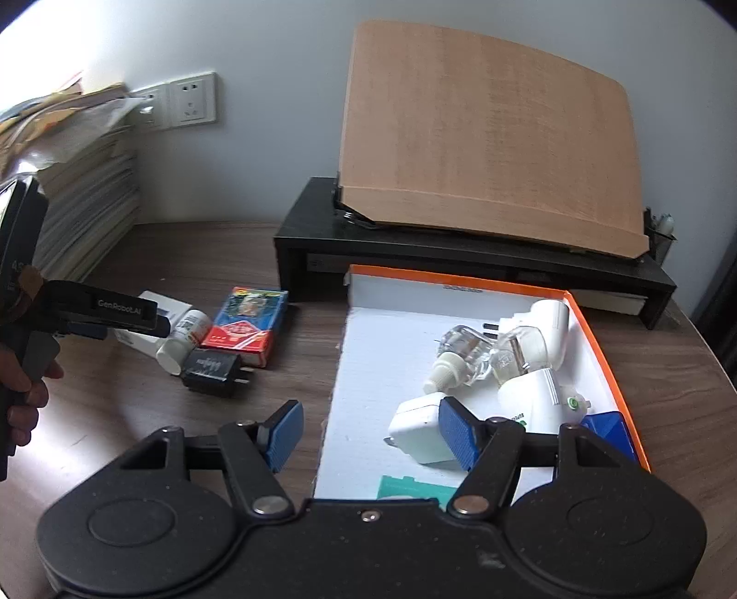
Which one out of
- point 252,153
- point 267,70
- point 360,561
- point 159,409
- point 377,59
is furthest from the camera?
point 252,153

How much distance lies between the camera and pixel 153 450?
72 mm

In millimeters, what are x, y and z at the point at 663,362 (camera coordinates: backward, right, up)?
(-313, 366, -50)

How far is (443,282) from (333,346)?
121 mm

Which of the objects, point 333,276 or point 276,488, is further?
point 333,276

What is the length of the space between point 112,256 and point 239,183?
0.238m

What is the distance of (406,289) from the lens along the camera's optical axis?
1.092ft

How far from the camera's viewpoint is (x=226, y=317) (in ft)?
0.997

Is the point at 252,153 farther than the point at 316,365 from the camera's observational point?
Yes

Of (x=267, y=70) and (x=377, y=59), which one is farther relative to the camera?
(x=267, y=70)

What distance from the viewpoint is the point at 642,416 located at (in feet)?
0.839

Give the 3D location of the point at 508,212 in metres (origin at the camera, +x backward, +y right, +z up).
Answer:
(-0.317, 0.139, 0.112)

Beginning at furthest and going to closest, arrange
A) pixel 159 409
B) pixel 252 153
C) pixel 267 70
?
1. pixel 252 153
2. pixel 267 70
3. pixel 159 409

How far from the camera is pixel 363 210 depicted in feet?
1.042

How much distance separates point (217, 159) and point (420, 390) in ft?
1.496

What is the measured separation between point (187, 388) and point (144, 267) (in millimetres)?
247

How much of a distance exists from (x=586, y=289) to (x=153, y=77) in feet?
2.279

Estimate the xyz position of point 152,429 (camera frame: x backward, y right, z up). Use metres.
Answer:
(-0.225, -0.175, -0.086)

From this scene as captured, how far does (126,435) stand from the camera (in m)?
0.216

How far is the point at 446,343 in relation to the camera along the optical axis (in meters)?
0.280

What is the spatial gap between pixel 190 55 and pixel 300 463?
0.558m

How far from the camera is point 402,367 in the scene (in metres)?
0.292

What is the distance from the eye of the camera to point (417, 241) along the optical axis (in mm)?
314
